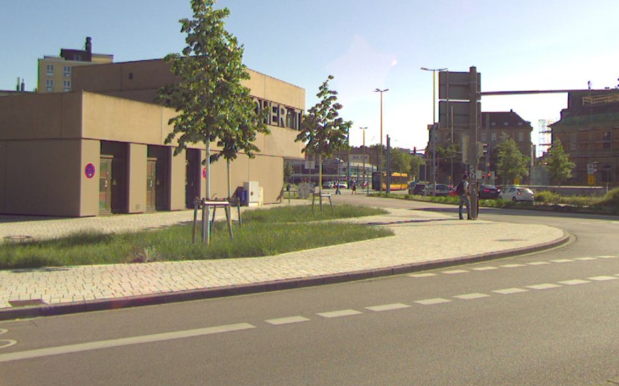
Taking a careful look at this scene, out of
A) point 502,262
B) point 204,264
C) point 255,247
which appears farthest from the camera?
point 255,247

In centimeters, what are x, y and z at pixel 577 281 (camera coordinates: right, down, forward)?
(367, 117, 887)

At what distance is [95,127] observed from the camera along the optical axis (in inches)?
926

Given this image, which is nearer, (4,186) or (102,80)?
(4,186)

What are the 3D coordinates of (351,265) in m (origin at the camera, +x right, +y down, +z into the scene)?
(0.65, 1.08, 9.87)

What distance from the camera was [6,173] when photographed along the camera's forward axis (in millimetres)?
24022

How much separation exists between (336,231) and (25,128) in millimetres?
14439

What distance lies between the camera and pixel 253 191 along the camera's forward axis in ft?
115

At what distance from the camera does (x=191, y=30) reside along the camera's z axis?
1349 cm

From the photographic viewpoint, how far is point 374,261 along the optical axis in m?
10.3

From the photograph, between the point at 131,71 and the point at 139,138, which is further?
the point at 131,71

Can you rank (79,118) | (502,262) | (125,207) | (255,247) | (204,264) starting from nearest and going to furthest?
1. (204,264)
2. (502,262)
3. (255,247)
4. (79,118)
5. (125,207)

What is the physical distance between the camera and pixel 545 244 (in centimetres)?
1441

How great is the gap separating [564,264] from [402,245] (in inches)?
135

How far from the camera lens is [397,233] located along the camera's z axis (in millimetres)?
16569

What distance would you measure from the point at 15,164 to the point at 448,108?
17817mm

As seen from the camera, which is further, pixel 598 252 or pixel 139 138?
pixel 139 138

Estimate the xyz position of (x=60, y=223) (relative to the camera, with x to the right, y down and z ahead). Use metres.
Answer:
(-7.97, 0.94, 19.61)

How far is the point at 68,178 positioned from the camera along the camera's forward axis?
2284 cm

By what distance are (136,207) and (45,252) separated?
14.5 m

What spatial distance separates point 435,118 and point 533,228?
385 inches

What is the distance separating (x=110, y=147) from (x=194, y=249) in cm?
1443

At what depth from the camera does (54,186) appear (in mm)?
23114
